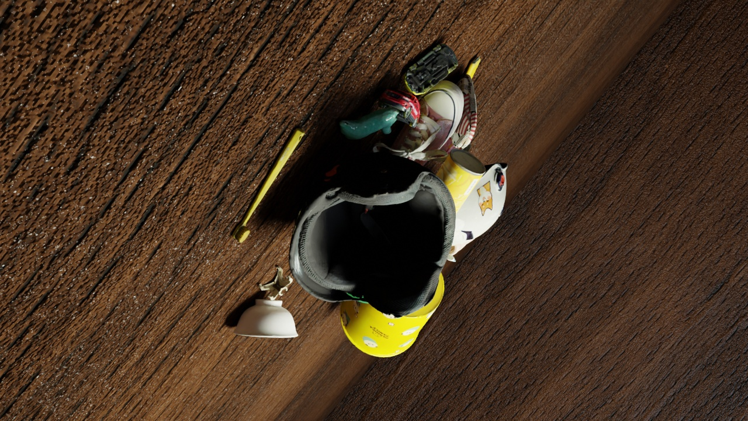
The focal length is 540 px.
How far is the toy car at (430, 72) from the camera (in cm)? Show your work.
Edge pixels: (407, 89), (453, 51)
True size ≈ 9.5 cm
Apparent size = √((453 − 407)² + (89 − 51)²) = 60 px
Depth = focal length × true size / apparent size = 540 × 9.5 / 60 = 85.5 cm
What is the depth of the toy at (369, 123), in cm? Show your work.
Edge pixels: (339, 124), (399, 113)
True size ≈ 9.3 cm
Apparent size = √((399 − 339)² + (124 − 113)²) = 61 px
Depth = focal length × true size / apparent size = 540 × 9.3 / 61 = 82.3 cm
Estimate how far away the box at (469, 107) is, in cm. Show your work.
Edge pixels: (470, 77), (461, 149)
True size ≈ 13.5 cm
Apparent size = √((470 − 461)² + (149 − 77)²) = 73 px
Depth = focal length × true size / apparent size = 540 × 13.5 / 73 = 99.9 cm
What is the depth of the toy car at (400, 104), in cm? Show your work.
Edge pixels: (379, 97), (420, 115)
True size ≈ 7.1 cm
Apparent size = √((420 − 379)² + (115 − 97)²) = 45 px
Depth = focal length × true size / apparent size = 540 × 7.1 / 45 = 85.2 cm
